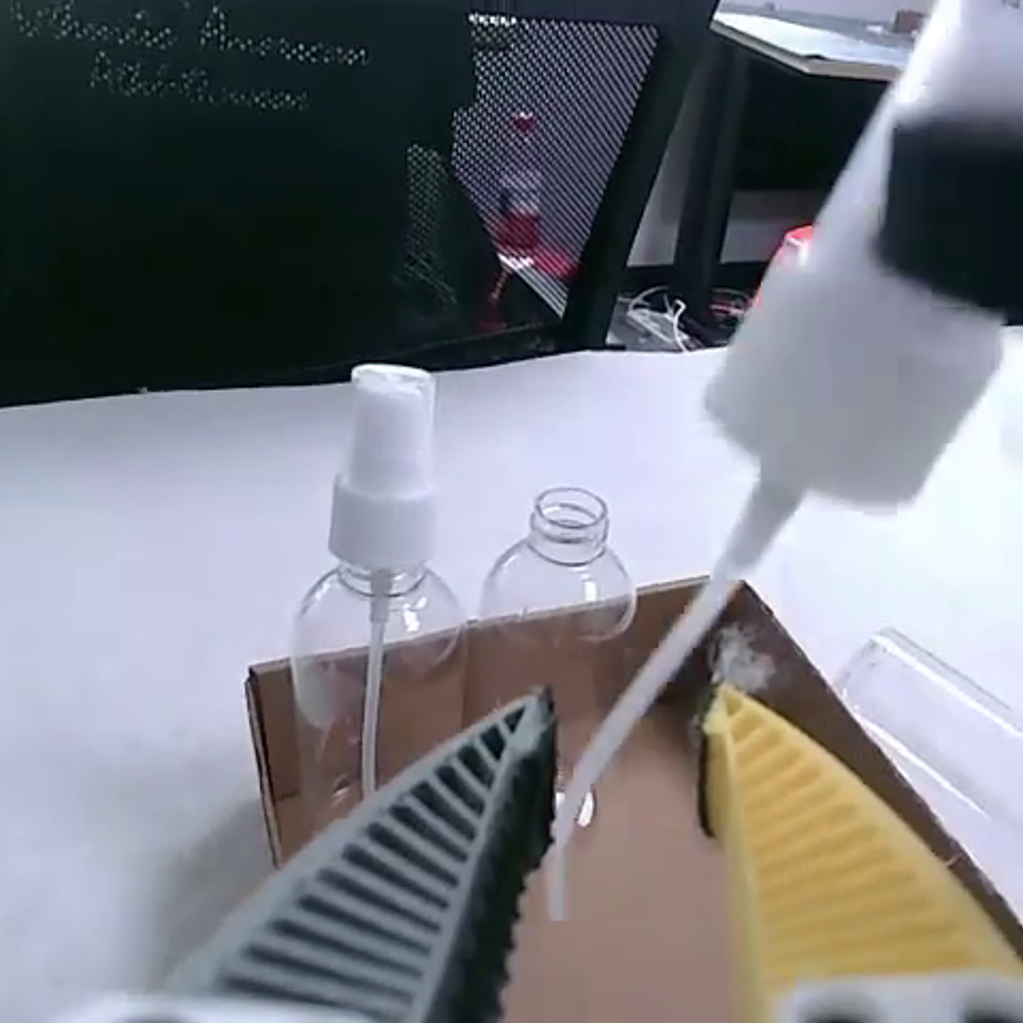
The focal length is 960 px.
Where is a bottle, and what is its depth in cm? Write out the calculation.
Pixel: (380, 619)
Edges: (304, 594), (454, 597)
Apparent size = sqrt((454 - 304)^2 + (597 - 594)^2) = 150 px
Physical size: about 3.5 cm
Depth = focal length * physical size / apparent size = 960 * 3.5 / 150 = 22.4 cm
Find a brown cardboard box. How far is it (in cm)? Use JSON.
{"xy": [640, 947], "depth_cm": 26.7}
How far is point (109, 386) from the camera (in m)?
0.604
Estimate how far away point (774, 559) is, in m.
0.425
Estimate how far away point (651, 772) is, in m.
0.316
